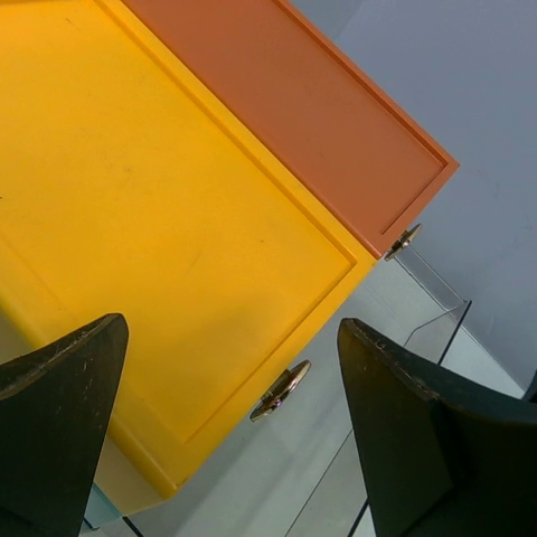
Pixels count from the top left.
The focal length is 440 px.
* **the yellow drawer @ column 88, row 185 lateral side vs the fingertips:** left
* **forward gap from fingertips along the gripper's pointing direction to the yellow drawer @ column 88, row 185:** 3 inches
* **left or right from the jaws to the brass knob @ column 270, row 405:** right
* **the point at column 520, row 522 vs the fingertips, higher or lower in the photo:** lower
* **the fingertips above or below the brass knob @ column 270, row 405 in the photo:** above
